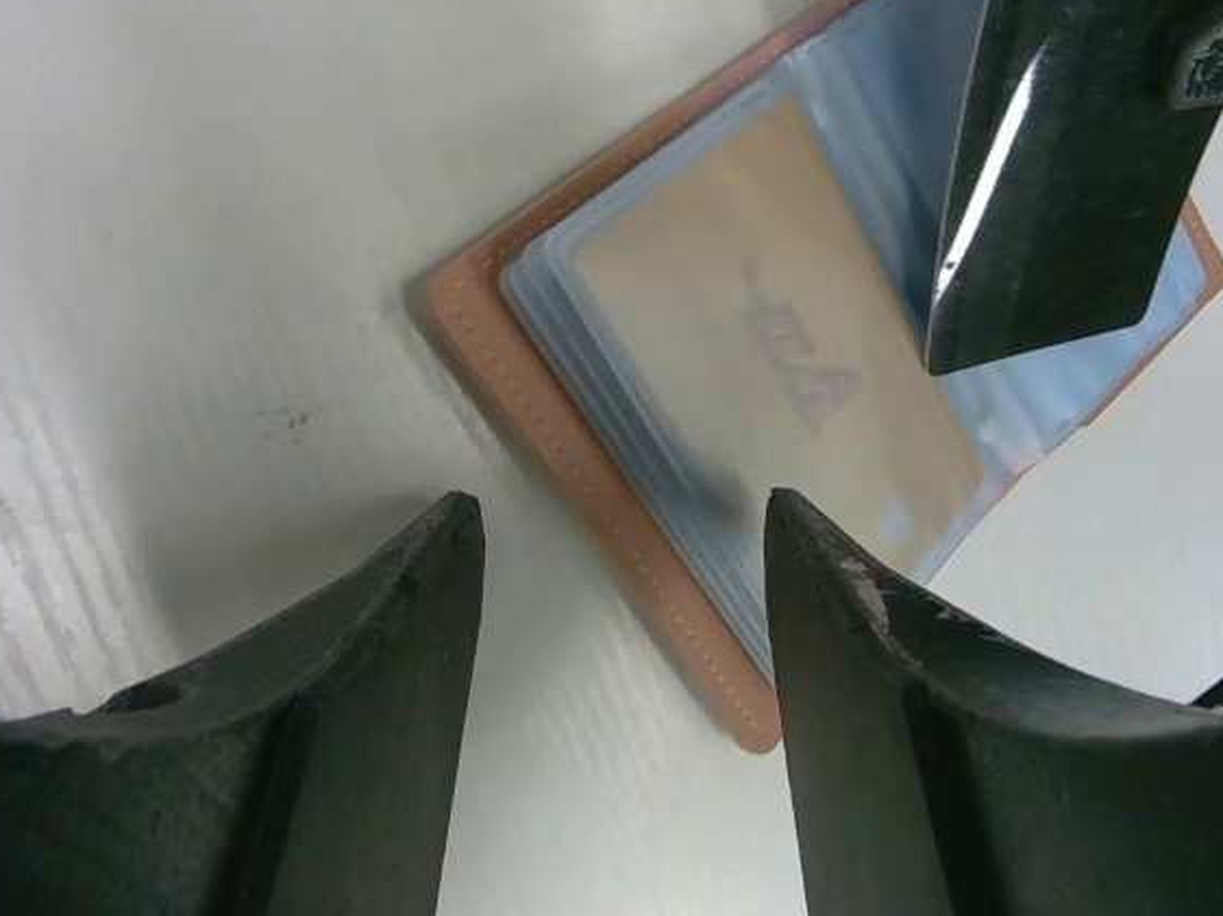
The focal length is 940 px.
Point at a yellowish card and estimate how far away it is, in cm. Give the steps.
Location: (736, 279)
Edge pixels: (679, 174), (912, 562)
Apparent size = sqrt((912 - 679)^2 + (562 - 174)^2) = 453 px
Physical size: about 8.3 cm
Distance from the camera = focal length * physical size / apparent size = 940 * 8.3 / 453 = 17.2 cm
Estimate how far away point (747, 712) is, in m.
0.167
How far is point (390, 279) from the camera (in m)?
0.146
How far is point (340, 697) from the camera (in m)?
0.075
